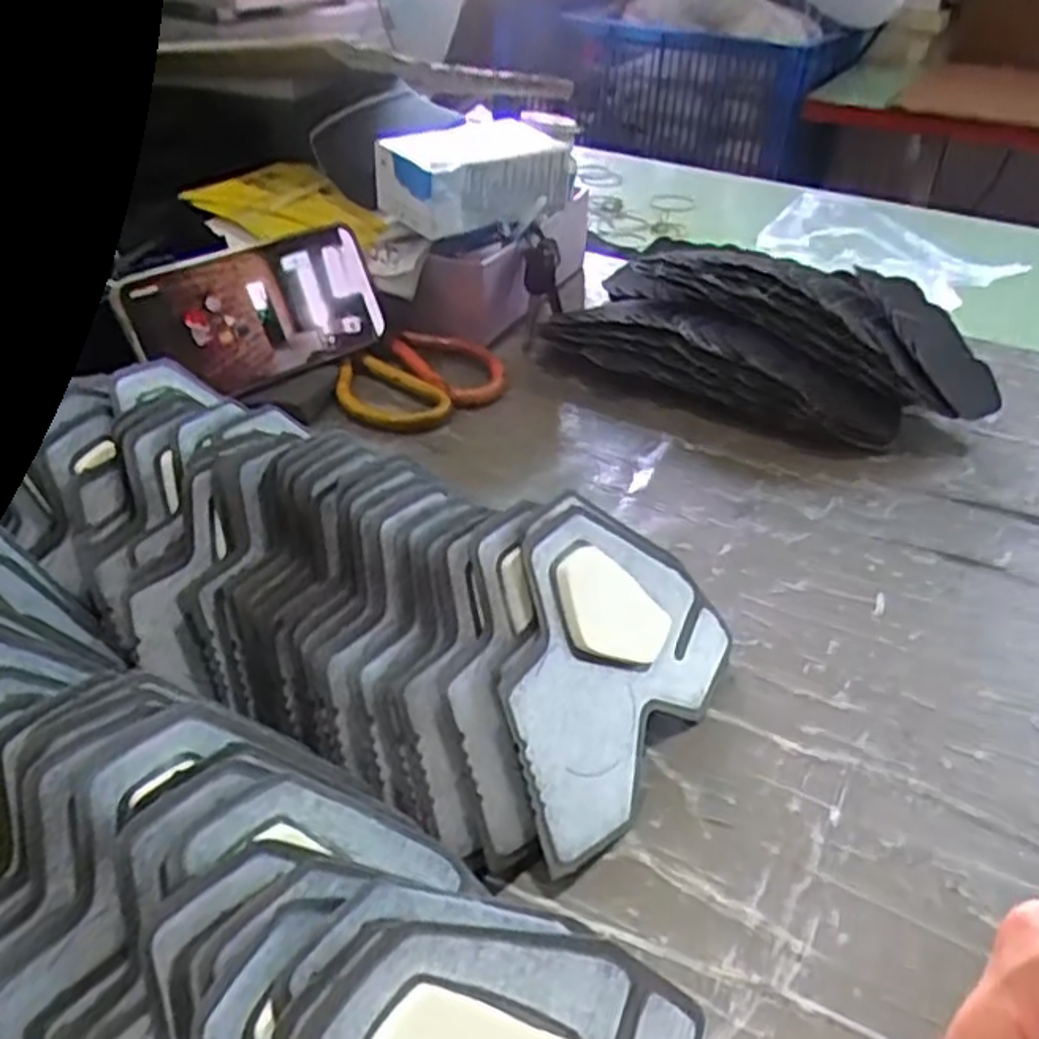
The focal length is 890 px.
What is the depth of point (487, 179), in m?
0.529
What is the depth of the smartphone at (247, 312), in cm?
51.4
